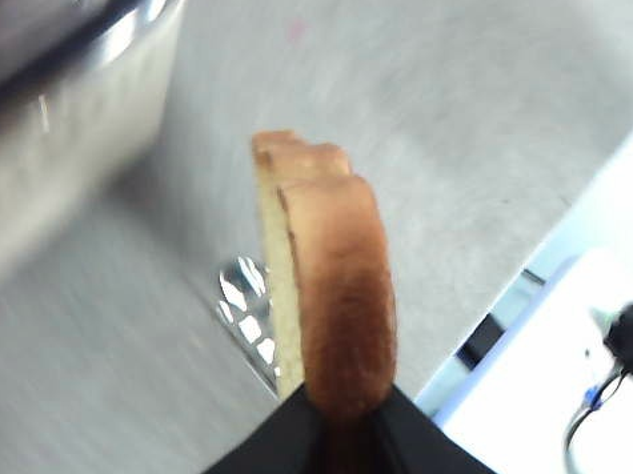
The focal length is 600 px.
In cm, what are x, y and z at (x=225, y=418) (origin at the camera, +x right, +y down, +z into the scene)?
(-5.8, 11.8, 39.1)

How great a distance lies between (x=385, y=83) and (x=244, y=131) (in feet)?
0.389

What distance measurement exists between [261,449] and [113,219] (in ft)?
1.057

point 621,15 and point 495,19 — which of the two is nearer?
point 495,19

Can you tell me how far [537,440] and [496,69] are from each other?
11.75 inches

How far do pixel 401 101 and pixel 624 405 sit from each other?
11.97 inches

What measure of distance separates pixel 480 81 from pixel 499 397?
0.252 meters

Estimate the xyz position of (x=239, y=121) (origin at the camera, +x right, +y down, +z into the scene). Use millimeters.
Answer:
(-53, -79, 424)

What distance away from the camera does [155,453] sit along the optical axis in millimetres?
374

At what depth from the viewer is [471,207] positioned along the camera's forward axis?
47.2 centimetres

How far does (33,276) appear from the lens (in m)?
0.369

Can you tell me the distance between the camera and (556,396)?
1.531ft

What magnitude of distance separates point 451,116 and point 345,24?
0.107 metres

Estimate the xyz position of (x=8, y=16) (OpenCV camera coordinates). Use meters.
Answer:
(-0.102, -0.073, 0.211)

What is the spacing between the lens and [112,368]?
375mm

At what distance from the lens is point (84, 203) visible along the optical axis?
1.259ft

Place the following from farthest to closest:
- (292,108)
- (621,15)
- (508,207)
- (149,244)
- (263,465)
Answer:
(621,15), (508,207), (292,108), (149,244), (263,465)

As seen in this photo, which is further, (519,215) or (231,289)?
(519,215)

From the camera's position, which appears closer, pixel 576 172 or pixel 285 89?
pixel 285 89

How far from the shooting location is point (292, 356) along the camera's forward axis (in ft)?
0.550

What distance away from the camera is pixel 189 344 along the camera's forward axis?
39.1 centimetres

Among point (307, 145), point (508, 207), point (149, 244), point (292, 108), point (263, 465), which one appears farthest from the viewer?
point (508, 207)

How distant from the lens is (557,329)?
0.478 metres
